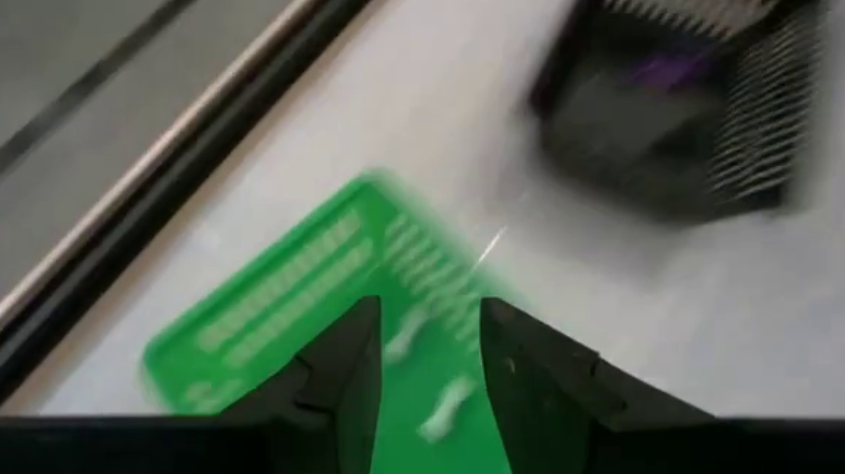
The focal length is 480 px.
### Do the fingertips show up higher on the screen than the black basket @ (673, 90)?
No

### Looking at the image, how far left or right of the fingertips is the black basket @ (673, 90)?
Right 14.8 centimetres

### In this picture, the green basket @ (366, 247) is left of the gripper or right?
Left

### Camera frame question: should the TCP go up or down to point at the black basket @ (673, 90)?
Up

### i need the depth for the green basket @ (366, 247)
21.4 centimetres

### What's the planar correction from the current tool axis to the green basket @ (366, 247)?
Left 2.1 centimetres, then down 2.3 centimetres

